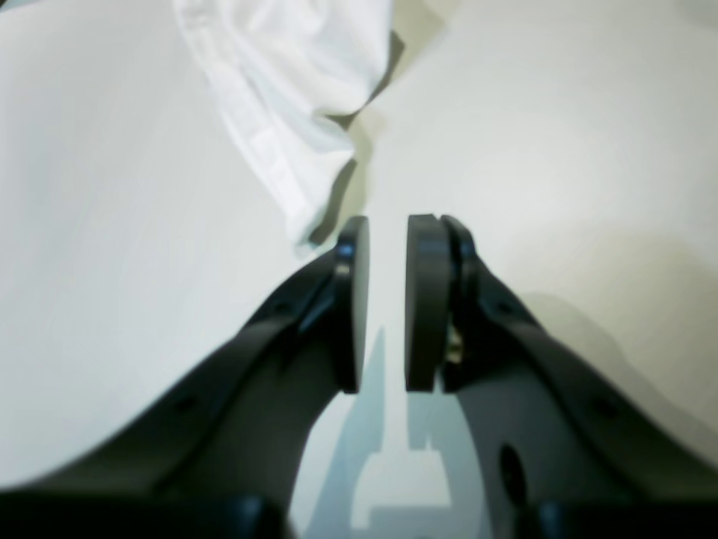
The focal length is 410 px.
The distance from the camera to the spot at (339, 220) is 7 in.
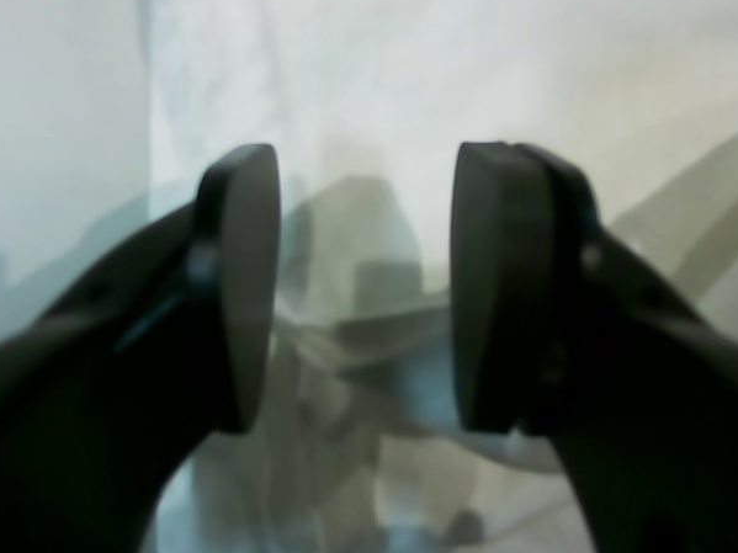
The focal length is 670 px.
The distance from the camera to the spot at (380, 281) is 6 in.
